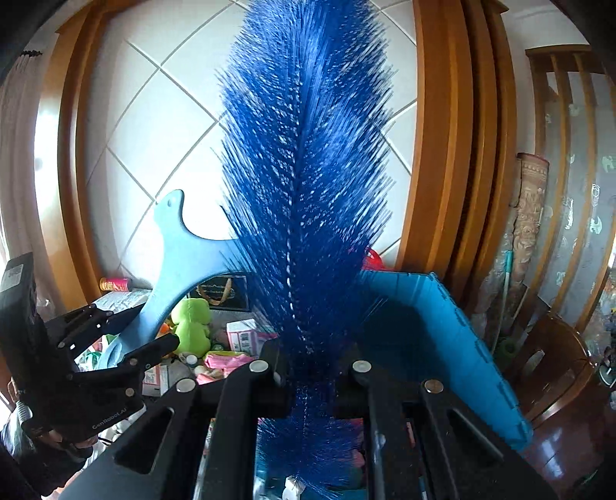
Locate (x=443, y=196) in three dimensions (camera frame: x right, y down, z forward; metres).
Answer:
(0.509, -0.240, 0.763)

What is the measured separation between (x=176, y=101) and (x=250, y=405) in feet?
3.387

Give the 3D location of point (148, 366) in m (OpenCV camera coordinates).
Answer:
(-0.124, 0.083, 0.141)

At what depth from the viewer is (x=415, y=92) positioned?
686 mm

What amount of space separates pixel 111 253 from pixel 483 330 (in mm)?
2036

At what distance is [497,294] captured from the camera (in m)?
0.918

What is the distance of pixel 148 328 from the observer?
16.7cm

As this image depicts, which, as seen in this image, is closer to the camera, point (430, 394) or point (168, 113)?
point (430, 394)

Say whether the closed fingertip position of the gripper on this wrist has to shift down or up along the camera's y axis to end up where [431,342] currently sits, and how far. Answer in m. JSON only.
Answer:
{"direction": "down", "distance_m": 0.191}

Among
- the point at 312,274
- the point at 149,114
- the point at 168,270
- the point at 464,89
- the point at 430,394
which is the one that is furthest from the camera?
the point at 149,114

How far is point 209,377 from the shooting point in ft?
1.722

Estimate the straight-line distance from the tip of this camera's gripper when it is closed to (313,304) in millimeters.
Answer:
48

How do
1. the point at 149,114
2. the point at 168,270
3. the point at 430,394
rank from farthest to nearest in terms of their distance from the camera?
the point at 149,114 → the point at 168,270 → the point at 430,394

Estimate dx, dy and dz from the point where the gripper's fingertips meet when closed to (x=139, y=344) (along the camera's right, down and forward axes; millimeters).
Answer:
(-148, 37, 30)

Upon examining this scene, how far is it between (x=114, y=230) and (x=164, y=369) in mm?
781

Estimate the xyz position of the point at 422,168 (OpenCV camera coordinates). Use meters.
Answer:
(0.408, -0.326, 0.727)

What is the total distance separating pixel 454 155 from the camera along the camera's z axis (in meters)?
0.667

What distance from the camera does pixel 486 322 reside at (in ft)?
3.276

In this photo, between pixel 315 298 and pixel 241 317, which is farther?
pixel 241 317

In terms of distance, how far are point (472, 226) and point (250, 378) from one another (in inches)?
39.46

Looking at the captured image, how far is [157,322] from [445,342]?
23.45 inches

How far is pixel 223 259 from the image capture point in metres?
0.192

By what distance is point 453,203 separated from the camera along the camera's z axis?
0.740 metres

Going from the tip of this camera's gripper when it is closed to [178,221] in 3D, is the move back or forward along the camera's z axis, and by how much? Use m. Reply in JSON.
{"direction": "forward", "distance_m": 0.101}

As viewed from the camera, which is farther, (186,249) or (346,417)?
(186,249)

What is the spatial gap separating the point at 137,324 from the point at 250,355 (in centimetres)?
59.1

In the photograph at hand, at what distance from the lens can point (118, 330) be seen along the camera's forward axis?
158mm
